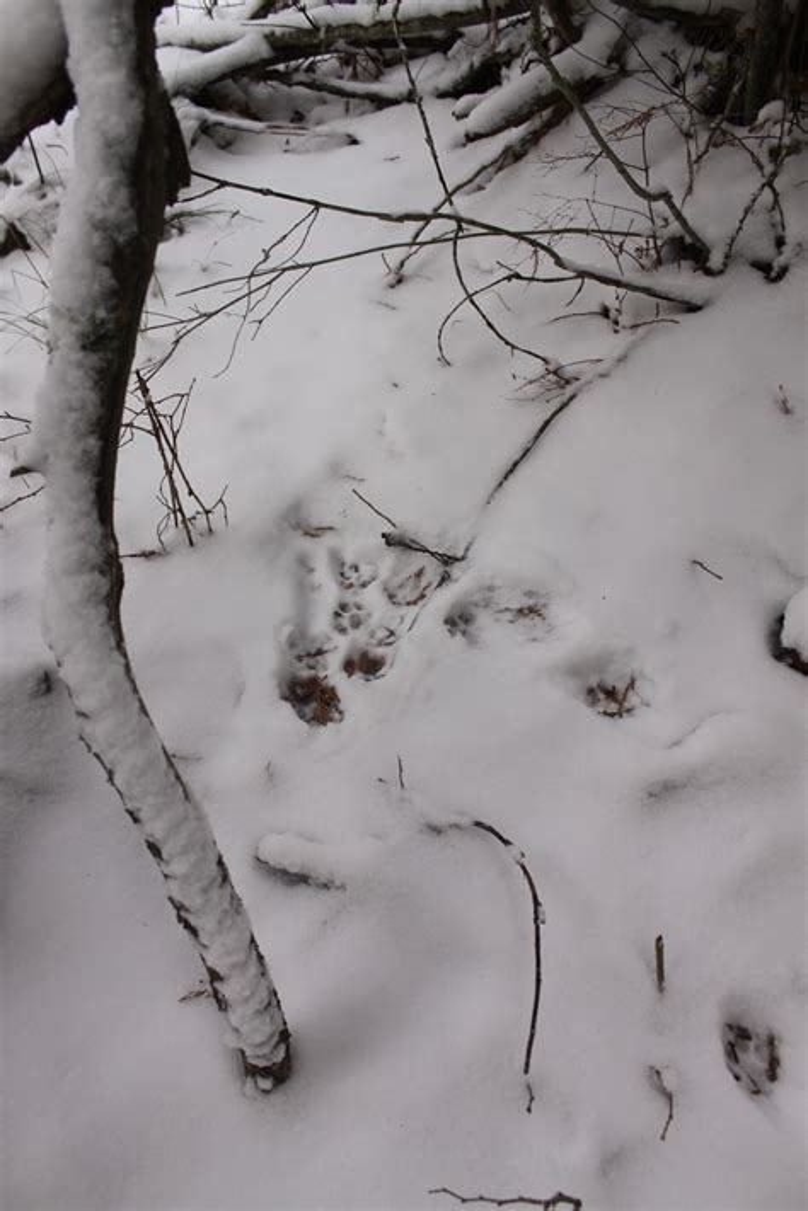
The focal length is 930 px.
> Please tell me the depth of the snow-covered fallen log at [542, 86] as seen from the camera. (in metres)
2.46
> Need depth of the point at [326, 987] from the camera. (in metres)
1.47
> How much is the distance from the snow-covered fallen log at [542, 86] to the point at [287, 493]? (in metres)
1.31
